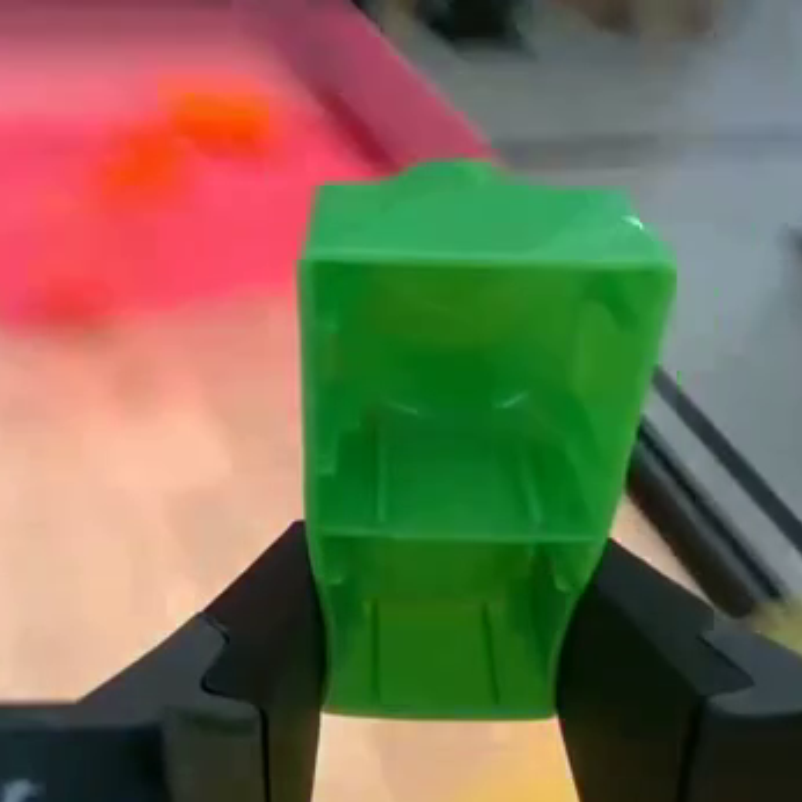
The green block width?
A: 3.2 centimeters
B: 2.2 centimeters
A
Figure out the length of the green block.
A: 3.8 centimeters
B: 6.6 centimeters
B
